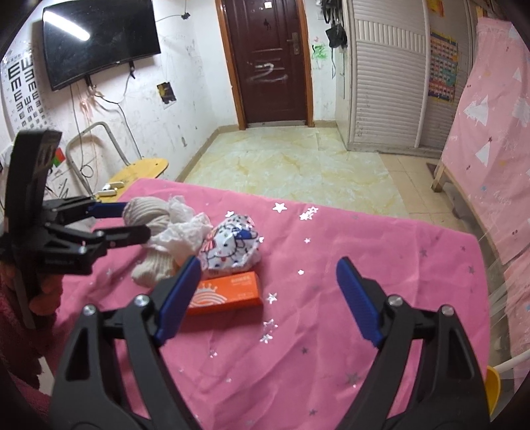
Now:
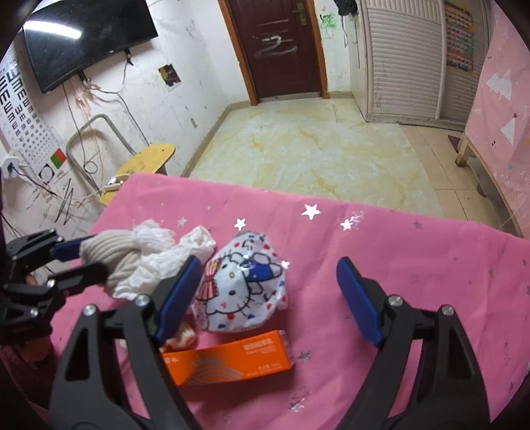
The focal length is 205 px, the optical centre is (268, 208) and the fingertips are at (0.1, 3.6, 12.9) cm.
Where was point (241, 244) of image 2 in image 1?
[232, 220]
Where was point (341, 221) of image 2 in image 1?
[300, 213]
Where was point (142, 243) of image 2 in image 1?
[173, 213]
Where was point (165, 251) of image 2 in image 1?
[187, 222]
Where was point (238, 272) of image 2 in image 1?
[230, 233]
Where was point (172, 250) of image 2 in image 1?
[191, 223]
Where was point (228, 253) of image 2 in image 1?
[223, 225]
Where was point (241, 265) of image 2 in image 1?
[232, 230]
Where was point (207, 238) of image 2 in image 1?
[207, 222]
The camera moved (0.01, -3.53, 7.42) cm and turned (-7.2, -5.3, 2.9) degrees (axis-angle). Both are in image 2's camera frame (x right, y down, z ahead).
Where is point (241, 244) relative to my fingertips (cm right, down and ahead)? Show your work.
In image 1: (232, 220)
Lens distortion: small
Corrected for the turn = (232, 220) rotated by (7.2, 5.3, -2.9) degrees = (251, 196)
Parallax in y = 196 − 244 = -48 px
Pixels from centre = 196 − 208 = -12 px
Depth = (focal length × move down − pixels from centre × move ahead) / parallax = (205 × (-3.53) − (-12) × 7.42) / (-48) = (-723.65 − (-89.04)) / (-48) = -634.61 / (-48) = 13.2 cm
Right of the camera = (x − centre x) × depth / focal length = (241 − 268) × 13.2 / 205 = -1.7 cm
Down from the camera = (y − centre y) × depth / focal length = (244 − 208) × 13.2 / 205 = 2.3 cm
Offset = (right, down, depth) − fingertips = (-1.7, 2.3, 13.2) − (0.1, 3.6, 12.9) = (-1.8, -1.3, 0.3) cm
If I closed now, would that point be between the fingertips? maybe
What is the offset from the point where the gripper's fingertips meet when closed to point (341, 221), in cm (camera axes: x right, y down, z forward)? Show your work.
In image 1: (300, 213)
Lens distortion: small
Corrected for the turn = (300, 213) rotated by (7.2, 5.3, -2.9) degrees = (320, 185)
Parallax in y = 185 − 221 = -36 px
Pixels from centre = 185 − 208 = -23 px
Depth = (focal length × move down − pixels from centre × move ahead) / parallax = (205 × (-3.53) − (-23) × 7.42) / (-36) = (-723.65 − (-170.66)) / (-36) = -552.99 / (-36) = 15.4 cm
Right of the camera ≈ 5.7 cm
Down from the camera ≈ 1.0 cm
Offset = (right, down, depth) − fingertips = (5.7, 1.0, 15.4) − (0.1, 3.6, 12.9) = (5.6, -2.6, 2.5) cm
If I closed now, would that point be between the fingertips? no
